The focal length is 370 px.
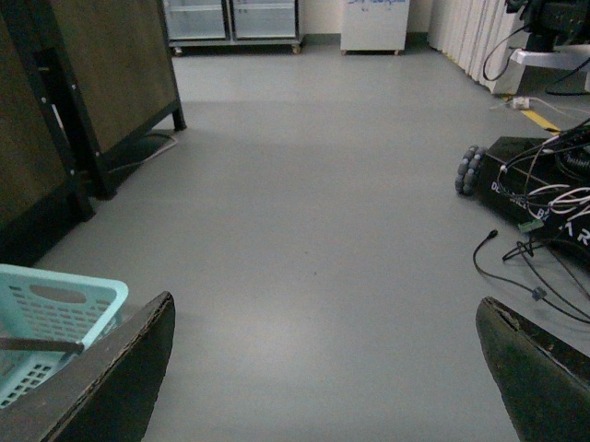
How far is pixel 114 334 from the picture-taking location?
0.079 m

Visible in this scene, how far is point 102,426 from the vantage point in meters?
0.069

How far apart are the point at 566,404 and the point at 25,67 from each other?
3.812ft

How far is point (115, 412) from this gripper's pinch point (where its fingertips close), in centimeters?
5.4

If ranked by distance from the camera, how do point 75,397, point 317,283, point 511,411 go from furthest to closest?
point 317,283, point 511,411, point 75,397

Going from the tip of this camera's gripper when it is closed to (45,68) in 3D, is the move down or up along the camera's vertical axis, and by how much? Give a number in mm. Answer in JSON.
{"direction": "up", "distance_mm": 447}

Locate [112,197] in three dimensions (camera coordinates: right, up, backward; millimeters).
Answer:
(-611, 94, -1224)

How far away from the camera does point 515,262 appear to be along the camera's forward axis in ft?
2.987

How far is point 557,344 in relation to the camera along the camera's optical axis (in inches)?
3.07

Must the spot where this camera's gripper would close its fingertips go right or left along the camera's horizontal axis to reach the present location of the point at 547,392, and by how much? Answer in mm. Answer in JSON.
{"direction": "right", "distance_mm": 44}

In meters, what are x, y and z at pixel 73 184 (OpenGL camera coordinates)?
(-0.643, 0.118, -1.055)

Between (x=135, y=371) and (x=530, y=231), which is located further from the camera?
(x=530, y=231)

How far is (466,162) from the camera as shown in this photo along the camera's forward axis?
1136mm

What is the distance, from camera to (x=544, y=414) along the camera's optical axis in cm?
7.6

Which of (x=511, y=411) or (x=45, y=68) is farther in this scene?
(x=45, y=68)

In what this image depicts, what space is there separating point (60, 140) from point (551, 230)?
4.242ft

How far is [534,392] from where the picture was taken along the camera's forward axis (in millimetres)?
79

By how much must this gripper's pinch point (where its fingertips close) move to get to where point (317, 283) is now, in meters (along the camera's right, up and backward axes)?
(0.044, -0.114, -0.768)

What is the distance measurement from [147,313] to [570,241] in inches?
39.83

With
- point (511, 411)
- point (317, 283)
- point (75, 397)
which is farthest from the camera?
point (317, 283)

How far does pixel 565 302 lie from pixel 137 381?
0.948 metres

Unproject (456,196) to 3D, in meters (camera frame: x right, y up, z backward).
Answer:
(0.536, 0.096, -1.215)

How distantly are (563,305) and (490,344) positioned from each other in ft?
2.865

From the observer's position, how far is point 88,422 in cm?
6.4

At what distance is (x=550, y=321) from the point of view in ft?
2.432

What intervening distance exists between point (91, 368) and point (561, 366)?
91 mm
